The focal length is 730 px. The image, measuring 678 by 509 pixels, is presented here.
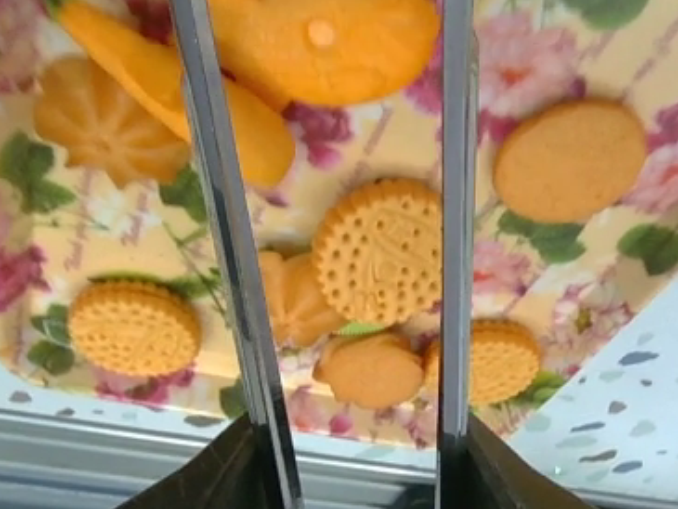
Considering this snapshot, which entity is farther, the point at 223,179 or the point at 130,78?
the point at 130,78

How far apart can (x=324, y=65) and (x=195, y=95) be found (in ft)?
0.281

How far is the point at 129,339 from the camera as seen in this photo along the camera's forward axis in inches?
10.58

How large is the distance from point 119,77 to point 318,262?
78 millimetres

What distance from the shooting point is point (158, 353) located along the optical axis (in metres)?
0.275

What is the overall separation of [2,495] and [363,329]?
9.65 inches

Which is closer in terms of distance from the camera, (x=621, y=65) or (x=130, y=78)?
(x=130, y=78)

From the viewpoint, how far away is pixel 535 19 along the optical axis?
189 millimetres

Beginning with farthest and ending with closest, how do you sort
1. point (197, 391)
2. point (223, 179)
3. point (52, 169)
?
point (197, 391) > point (52, 169) > point (223, 179)

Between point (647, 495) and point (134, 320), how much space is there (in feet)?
1.009

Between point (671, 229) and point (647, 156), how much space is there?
0.032 meters

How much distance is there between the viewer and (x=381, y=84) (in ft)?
0.589

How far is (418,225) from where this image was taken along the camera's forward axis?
22.2 cm

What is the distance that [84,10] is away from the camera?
0.169 meters

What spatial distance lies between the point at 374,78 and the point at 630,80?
2.93 inches

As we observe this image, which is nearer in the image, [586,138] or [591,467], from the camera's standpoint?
[586,138]

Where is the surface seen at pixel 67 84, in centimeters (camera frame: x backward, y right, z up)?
(-19.8, -7.0, 4.4)

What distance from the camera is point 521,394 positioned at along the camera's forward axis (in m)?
0.304

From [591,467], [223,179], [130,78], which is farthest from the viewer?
[591,467]

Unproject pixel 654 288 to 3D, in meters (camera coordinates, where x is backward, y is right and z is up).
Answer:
(-0.247, 0.109, -0.012)

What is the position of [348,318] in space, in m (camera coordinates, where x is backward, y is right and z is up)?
(-0.249, 0.003, -0.022)

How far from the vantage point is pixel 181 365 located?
0.920ft

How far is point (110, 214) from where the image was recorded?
239mm
